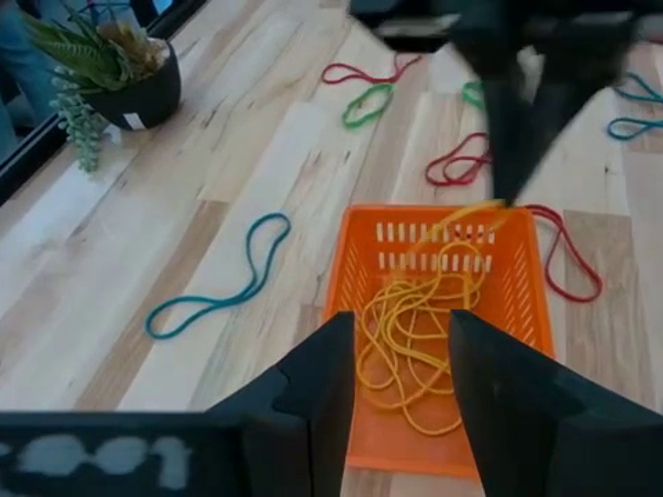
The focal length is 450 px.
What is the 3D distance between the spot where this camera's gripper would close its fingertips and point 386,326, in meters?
0.18

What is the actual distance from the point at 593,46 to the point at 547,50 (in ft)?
0.06

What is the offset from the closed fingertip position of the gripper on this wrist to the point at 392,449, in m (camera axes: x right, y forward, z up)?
(0.015, 0.130, -0.088)

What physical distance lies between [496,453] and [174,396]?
0.823 feet

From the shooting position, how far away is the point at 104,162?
45.8 centimetres

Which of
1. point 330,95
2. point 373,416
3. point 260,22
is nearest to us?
point 373,416

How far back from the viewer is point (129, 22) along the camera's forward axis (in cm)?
44.0

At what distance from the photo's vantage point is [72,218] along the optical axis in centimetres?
41.0

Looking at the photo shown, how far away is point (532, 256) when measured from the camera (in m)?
0.24

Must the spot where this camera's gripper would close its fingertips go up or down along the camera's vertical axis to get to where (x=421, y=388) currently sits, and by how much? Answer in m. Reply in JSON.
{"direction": "down", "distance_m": 0.061}

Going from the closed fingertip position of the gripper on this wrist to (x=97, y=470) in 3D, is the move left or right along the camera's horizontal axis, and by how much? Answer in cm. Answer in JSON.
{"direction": "left", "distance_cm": 3.7}

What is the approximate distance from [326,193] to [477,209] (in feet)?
0.48

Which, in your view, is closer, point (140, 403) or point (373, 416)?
point (373, 416)

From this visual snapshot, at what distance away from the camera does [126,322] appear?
1.077 feet

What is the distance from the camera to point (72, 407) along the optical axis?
0.961 feet

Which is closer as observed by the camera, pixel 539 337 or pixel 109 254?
pixel 539 337

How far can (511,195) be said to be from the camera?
7.79 inches

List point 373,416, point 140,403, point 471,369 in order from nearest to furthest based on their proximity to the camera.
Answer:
1. point 471,369
2. point 373,416
3. point 140,403

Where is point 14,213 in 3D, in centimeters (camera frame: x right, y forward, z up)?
(-28.9, 42.9, 3.2)

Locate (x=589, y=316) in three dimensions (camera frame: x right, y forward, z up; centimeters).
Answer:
(16.2, 26.9, -4.3)

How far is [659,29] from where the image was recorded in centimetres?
16.2

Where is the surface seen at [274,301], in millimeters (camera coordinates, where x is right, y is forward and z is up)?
(-39, 317, -37)

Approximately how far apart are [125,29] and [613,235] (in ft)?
1.48

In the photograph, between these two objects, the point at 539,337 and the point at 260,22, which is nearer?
the point at 539,337

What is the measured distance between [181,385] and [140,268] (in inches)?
4.47

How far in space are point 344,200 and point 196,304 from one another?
139mm

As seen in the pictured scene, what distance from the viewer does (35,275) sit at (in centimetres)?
37.4
